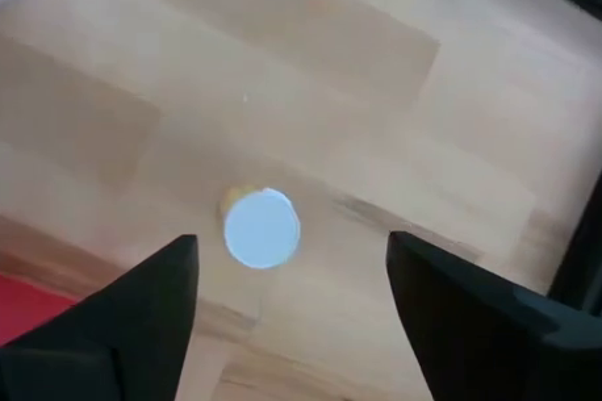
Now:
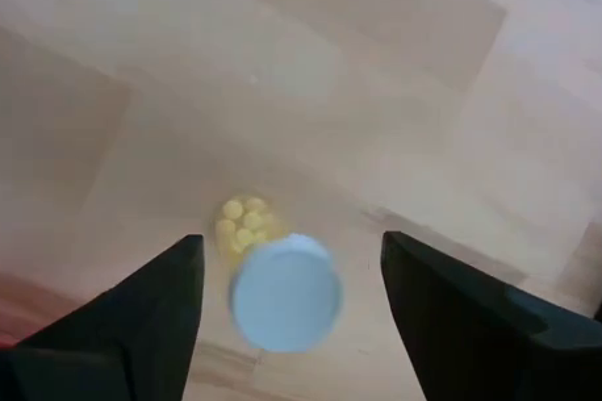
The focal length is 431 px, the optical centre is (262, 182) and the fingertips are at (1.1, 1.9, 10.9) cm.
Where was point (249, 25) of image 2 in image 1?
[241, 60]
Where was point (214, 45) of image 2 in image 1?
[216, 74]
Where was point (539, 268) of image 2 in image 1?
[493, 248]
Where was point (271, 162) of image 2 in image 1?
[262, 159]
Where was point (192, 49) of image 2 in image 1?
[200, 77]
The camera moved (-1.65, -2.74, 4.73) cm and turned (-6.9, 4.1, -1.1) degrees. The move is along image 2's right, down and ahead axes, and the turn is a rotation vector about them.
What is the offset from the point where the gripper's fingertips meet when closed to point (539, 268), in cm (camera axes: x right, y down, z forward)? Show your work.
In image 1: (493, 248)
Lens distortion: small
With the camera's turn undone = (493, 248) rotated by (6.9, -4.1, 1.1) degrees = (452, 198)
Parallax in x = 452 - 539 = -87 px
Pixels from centre = 452 - 262 = 190 px
Depth = (focal length * move right - pixels from centre * move ahead) / parallax = (431 * (-1.65) - 190 * 4.73) / (-87) = (-711.15 - 898.7) / (-87) = -1609.85 / (-87) = 18.5 cm
Right of the camera ~ 12.0 cm
Down from the camera ~ 3.8 cm
Offset = (right, down, depth) - fingertips = (12.0, 3.8, 18.5) - (1.1, 1.9, 10.9) = (10.9, 1.9, 7.6) cm
Between the fingers? no
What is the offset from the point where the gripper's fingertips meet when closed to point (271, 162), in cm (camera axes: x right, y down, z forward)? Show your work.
In image 1: (262, 159)
Lens distortion: small
With the camera's turn undone = (262, 159) rotated by (6.9, -4.1, 1.1) degrees = (232, 106)
Parallax in y = 106 - 162 = -56 px
Pixels from centre = 106 - 182 = -76 px
Depth = (focal length * move down - pixels from centre * move ahead) / parallax = (431 * (-2.74) - (-76) * 4.73) / (-56) = (-1180.94 - (-359.48)) / (-56) = -821.46 / (-56) = 14.7 cm
Right of the camera = (x - centre x) * depth / focal length = (271 - 262) * 14.7 / 431 = 0.3 cm
Down from the camera = (y - centre y) * depth / focal length = (162 - 182) * 14.7 / 431 = -0.7 cm
Offset = (right, down, depth) - fingertips = (0.3, -0.7, 14.7) - (1.1, 1.9, 10.9) = (-0.8, -2.6, 3.8) cm
Between the fingers? no
